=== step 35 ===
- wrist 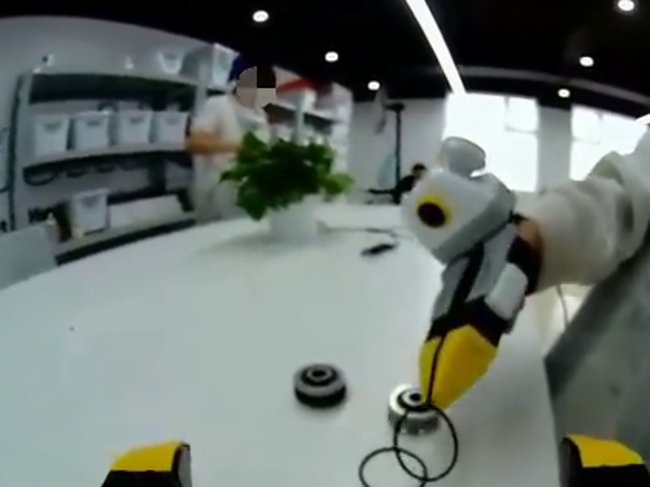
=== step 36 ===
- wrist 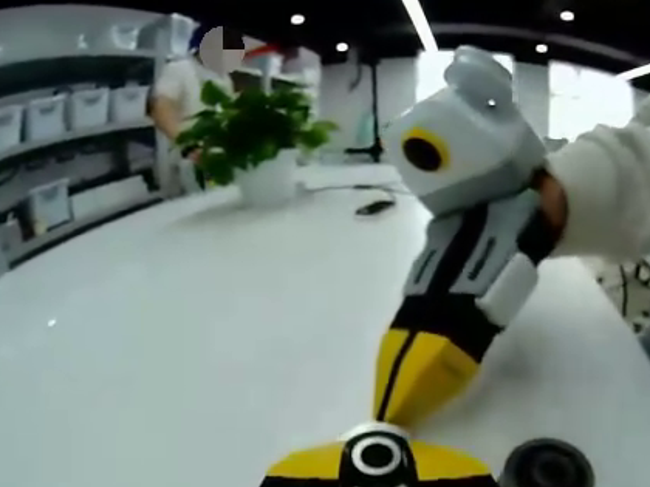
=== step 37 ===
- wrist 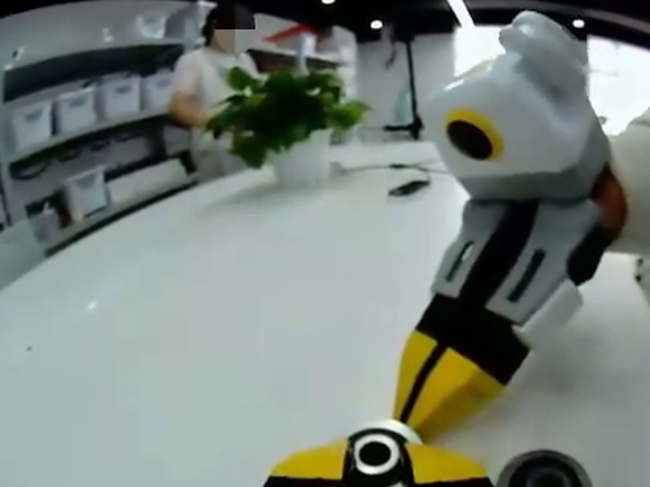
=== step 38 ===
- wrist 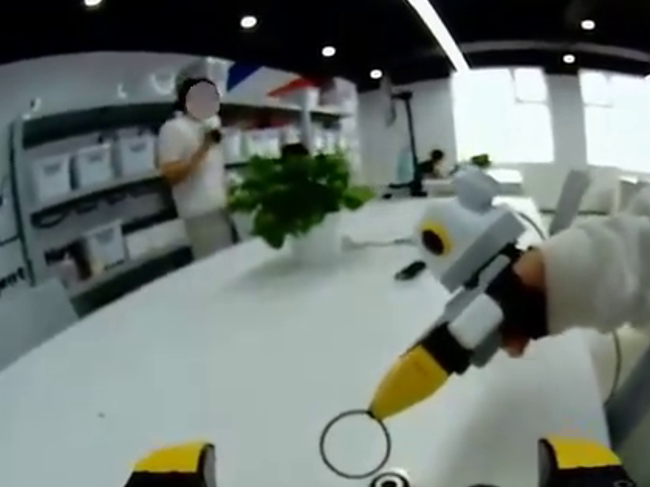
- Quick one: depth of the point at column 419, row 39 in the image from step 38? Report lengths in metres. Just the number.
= 4.11
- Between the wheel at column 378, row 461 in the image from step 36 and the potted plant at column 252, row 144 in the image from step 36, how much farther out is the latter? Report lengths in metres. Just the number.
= 0.57
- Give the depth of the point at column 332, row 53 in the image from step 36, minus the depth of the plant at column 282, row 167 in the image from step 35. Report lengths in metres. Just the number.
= 3.98
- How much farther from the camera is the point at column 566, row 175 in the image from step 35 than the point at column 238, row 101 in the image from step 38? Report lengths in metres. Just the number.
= 1.39
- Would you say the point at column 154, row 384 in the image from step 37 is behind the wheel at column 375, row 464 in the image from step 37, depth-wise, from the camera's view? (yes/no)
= Yes
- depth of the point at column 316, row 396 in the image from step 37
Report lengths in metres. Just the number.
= 0.17
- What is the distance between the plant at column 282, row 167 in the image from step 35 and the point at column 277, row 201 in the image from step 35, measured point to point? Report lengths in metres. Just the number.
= 0.09
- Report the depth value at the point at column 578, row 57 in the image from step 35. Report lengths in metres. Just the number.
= 2.81
